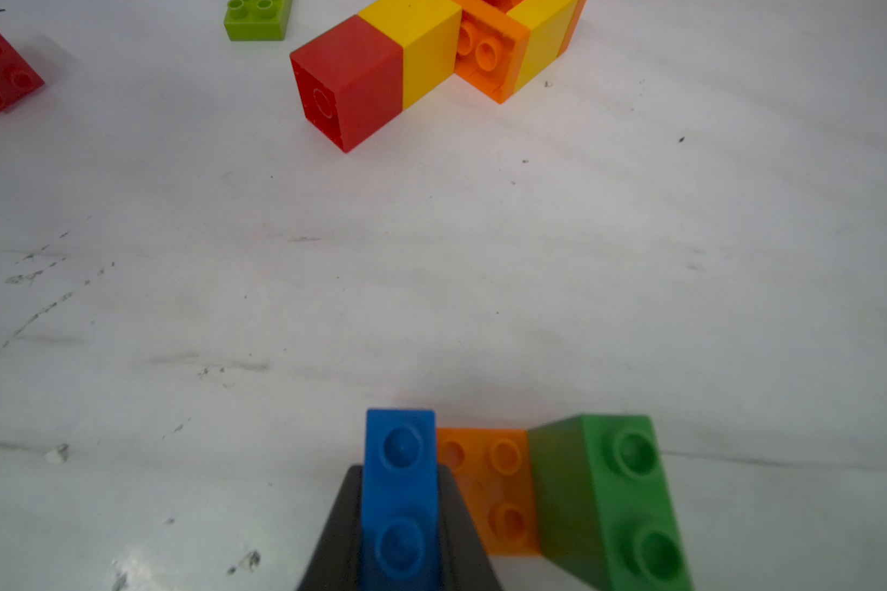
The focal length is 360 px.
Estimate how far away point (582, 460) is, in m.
0.081
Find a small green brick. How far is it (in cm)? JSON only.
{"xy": [269, 11], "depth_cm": 19.7}
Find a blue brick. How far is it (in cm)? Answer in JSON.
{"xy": [399, 474], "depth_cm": 7.5}
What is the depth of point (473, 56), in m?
0.184
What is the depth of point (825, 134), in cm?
17.4
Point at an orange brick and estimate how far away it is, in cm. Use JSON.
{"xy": [485, 456], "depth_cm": 10.3}
